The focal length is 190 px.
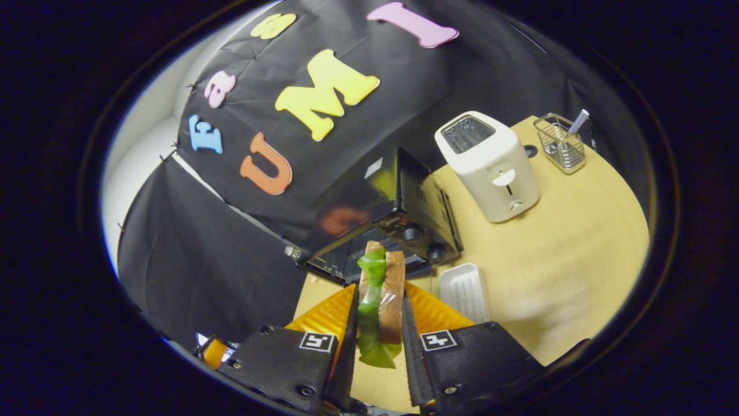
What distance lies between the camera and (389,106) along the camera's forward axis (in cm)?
50.2

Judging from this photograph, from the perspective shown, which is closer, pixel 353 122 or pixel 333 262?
pixel 333 262

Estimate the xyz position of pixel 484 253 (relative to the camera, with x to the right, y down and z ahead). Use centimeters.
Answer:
(20.1, 8.4, 27.9)

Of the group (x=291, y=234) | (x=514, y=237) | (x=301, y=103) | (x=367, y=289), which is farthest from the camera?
(x=291, y=234)

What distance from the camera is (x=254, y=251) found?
820mm

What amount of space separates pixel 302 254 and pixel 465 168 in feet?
1.288

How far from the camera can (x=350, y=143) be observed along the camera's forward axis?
2.062ft

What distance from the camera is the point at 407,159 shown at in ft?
1.136

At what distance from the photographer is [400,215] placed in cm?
22.7

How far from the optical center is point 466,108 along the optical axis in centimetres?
43.6

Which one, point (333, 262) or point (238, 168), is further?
point (238, 168)

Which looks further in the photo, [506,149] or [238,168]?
[238,168]

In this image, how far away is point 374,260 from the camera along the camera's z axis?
12.4cm

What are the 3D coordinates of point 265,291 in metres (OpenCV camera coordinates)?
(-0.635, 0.537, 0.877)

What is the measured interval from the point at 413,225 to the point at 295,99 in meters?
0.675

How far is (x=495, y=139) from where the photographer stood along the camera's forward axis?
0.691 ft

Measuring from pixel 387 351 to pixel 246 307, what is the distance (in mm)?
1342

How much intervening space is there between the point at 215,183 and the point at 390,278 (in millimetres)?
1261

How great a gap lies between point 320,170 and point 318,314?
0.714 m

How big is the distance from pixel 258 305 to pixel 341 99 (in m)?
1.365

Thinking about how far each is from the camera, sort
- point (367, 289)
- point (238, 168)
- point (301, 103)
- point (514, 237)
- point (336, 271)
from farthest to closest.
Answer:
point (238, 168) → point (301, 103) → point (336, 271) → point (514, 237) → point (367, 289)

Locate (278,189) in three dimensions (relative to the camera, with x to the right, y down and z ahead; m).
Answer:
(-0.465, -0.130, 0.832)

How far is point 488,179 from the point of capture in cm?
22.1
